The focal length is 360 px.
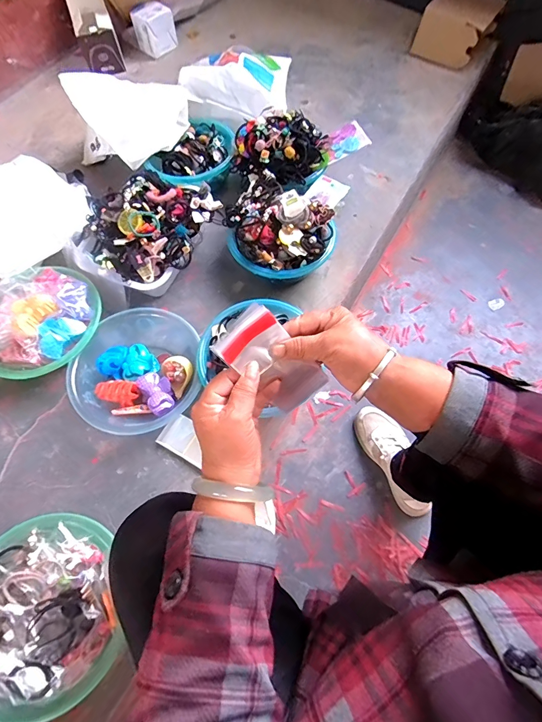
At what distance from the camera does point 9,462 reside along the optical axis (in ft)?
2.103

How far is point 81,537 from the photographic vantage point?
0.543 meters

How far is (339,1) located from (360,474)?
168.0 centimetres

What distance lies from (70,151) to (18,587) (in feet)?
3.455

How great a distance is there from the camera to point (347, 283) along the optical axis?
2.618 ft

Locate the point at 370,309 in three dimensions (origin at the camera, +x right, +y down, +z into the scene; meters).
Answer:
(0.273, -0.143, 0.998)

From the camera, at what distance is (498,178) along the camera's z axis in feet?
3.932

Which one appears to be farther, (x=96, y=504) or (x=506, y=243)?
(x=506, y=243)

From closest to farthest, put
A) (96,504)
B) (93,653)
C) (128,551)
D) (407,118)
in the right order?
1. (128,551)
2. (93,653)
3. (96,504)
4. (407,118)

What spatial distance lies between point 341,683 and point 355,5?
1885 mm

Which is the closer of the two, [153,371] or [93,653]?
[93,653]

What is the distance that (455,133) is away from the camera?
122.4cm

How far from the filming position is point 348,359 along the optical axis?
32.6 centimetres

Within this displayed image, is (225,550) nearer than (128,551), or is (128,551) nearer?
(225,550)

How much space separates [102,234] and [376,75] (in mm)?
1020

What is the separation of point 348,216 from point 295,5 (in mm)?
1134

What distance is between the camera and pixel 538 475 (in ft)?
0.976

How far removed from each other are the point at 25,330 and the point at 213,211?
42.1 cm

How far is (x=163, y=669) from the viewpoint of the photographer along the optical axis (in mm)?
262

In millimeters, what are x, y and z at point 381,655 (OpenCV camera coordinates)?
(75, 199, 244)

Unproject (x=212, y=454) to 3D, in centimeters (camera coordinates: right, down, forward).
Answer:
(-5.1, 8.2, 31.6)

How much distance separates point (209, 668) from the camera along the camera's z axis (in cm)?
25.8

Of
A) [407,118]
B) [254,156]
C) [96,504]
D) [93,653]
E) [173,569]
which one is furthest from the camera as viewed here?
[407,118]
